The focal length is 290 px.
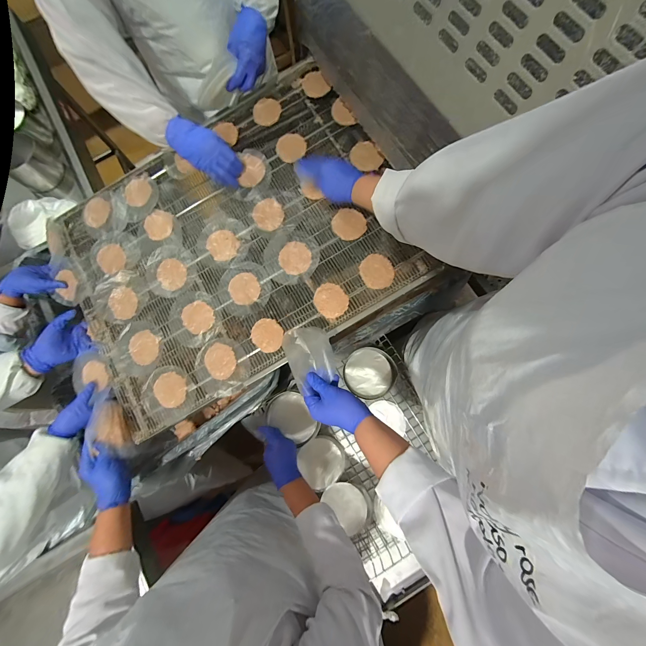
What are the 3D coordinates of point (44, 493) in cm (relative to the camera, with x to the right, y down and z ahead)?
(-56.2, 34.5, 57.7)

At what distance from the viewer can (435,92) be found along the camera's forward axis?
40.5 cm

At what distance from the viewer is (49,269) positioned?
714 mm

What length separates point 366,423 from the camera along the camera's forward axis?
428 millimetres

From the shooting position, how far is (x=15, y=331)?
711 mm

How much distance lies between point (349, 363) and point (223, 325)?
36.4 cm

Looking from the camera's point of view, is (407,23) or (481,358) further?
(407,23)

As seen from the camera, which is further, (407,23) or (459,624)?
(407,23)

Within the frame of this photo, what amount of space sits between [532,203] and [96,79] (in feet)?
2.61

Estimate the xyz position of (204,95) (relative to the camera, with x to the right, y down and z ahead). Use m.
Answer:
(-0.269, -0.516, 0.647)

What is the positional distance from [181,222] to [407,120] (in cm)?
53.1

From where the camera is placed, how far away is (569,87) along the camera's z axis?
0.31 m

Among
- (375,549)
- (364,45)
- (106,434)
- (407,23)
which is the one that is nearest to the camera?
(407,23)

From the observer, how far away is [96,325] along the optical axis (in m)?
0.69

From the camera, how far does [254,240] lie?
0.65 m

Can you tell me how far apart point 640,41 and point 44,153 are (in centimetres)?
148.0

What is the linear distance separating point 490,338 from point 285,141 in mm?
648

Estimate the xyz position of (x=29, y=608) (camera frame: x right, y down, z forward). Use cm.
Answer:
(-88.3, 85.8, 85.9)

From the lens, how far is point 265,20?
0.61 metres

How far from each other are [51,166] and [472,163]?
1358 mm

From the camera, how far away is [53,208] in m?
0.96

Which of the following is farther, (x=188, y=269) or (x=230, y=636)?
(x=188, y=269)

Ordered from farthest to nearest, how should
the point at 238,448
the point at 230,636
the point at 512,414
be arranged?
1. the point at 238,448
2. the point at 230,636
3. the point at 512,414
